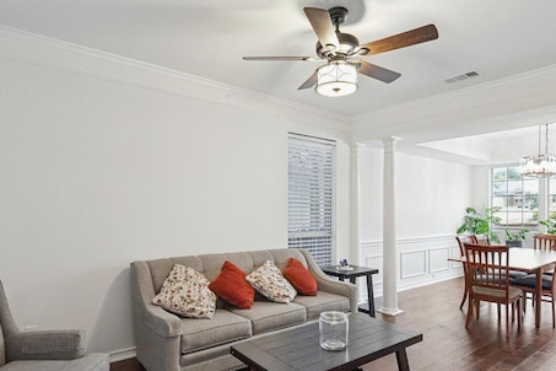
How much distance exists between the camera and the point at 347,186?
16.9 feet

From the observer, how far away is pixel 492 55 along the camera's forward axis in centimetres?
312

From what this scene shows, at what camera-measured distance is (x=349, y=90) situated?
2521 millimetres

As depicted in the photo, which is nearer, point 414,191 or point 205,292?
point 205,292

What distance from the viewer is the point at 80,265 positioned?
3039 millimetres

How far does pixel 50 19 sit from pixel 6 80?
2.03 feet

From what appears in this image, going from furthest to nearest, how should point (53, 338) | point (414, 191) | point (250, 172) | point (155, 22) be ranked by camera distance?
point (414, 191) → point (250, 172) → point (155, 22) → point (53, 338)

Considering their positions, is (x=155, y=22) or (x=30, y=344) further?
(x=155, y=22)

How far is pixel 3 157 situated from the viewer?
2800 millimetres

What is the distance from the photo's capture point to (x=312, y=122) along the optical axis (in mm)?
4760

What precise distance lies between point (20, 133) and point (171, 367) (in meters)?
2.10

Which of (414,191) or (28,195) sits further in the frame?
(414,191)

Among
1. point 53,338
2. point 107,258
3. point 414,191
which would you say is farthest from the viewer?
point 414,191

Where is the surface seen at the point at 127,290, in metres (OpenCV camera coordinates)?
(-1.35, 0.95, 3.26)

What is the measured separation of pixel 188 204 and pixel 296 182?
153 cm

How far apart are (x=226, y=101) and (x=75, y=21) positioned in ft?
5.16

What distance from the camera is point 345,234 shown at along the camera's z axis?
5.07 metres

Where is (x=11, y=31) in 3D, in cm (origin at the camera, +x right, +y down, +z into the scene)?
(-196, -112, 284)

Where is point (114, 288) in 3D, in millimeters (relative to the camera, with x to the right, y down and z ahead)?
(-1433, 908, 3190)

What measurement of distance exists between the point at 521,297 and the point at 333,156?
2790 mm

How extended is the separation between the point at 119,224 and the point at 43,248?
1.95 feet

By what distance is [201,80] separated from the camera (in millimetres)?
3747

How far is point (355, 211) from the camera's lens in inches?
200
